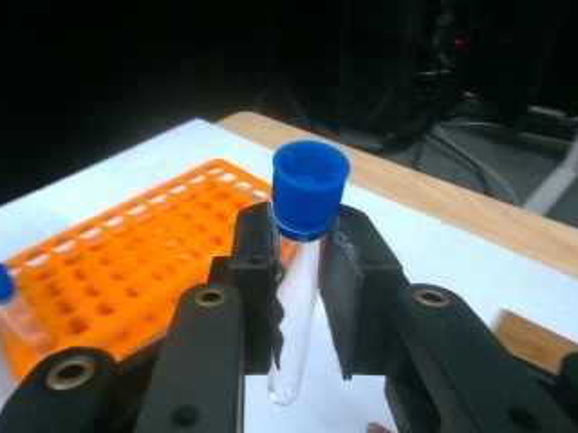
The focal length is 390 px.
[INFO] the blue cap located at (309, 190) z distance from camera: 6.6 centimeters
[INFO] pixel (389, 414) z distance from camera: 25.1 centimeters
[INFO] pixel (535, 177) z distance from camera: 155.9 centimeters
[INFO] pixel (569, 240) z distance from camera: 40.0 centimeters
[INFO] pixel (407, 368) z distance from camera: 7.1 centimeters
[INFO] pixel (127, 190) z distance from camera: 45.9 centimeters
